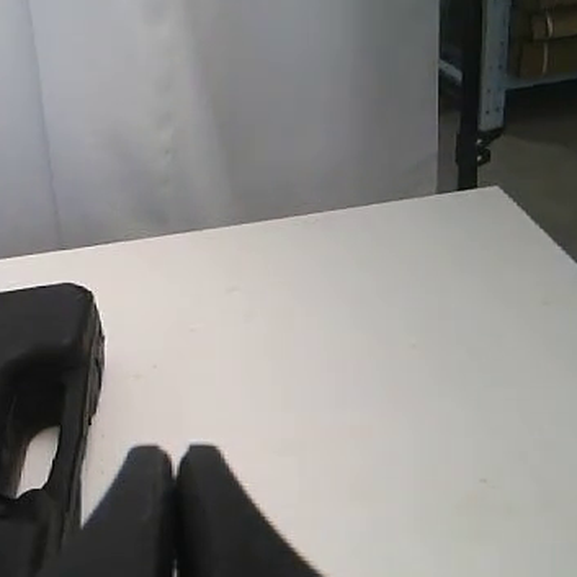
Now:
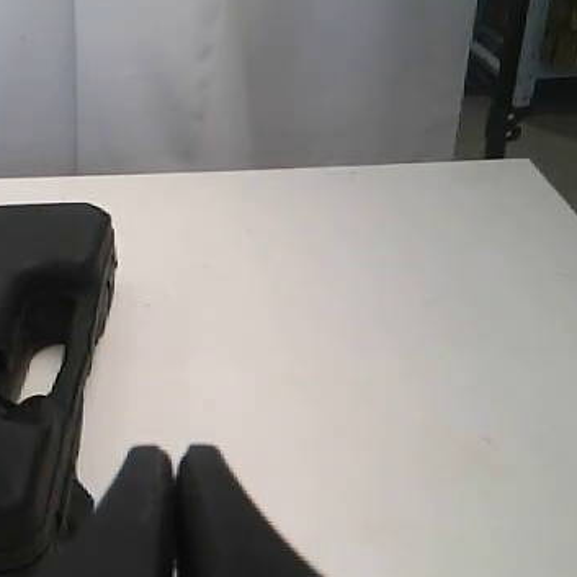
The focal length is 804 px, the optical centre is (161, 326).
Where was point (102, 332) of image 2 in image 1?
[94, 412]
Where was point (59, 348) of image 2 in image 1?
[53, 432]
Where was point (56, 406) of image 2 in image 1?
[52, 498]
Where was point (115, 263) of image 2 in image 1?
[102, 339]
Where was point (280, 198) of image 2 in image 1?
[258, 252]
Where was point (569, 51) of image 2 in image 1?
[534, 61]
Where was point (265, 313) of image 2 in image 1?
[254, 371]
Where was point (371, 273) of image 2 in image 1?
[354, 320]
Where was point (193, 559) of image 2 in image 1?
on the gripper
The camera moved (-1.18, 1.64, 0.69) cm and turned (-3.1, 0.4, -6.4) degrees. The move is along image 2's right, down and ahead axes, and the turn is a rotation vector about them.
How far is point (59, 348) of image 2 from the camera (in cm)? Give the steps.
In image 1: (53, 432)
Lens distortion: small
Corrected for the turn = (53, 432) rotated by (3.1, -0.4, 6.4) degrees = (39, 375)
Parallax in y = 375 - 348 = 27 px
Pixels from centre = 375 - 326 = 49 px
Depth = (focal length × move down - pixels from centre × move ahead) / parallax = (804 × 1.64 - 49 × 0.69) / 27 = (1318.56 - 33.81) / 27 = 1284.75 / 27 = 47.6 cm
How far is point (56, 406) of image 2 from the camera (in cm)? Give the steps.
In image 1: (52, 498)
Lens distortion: small
Corrected for the turn = (52, 498) rotated by (3.1, -0.4, 6.4) degrees = (31, 440)
Parallax in y = 440 - 406 = 34 px
Pixels from centre = 440 - 326 = 114 px
Depth = (focal length × move down - pixels from centre × move ahead) / parallax = (804 × 1.64 - 114 × 0.69) / 34 = (1318.56 - 78.66) / 34 = 1239.9 / 34 = 36.5 cm
